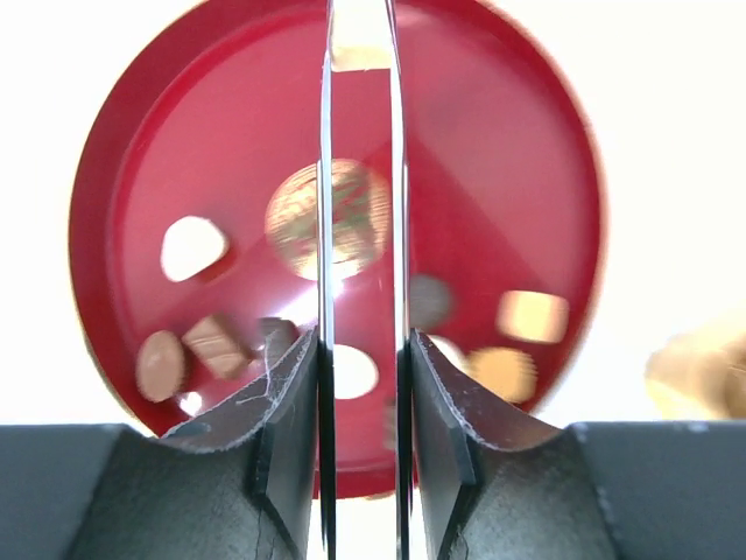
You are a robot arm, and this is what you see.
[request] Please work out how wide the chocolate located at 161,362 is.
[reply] 27 millimeters
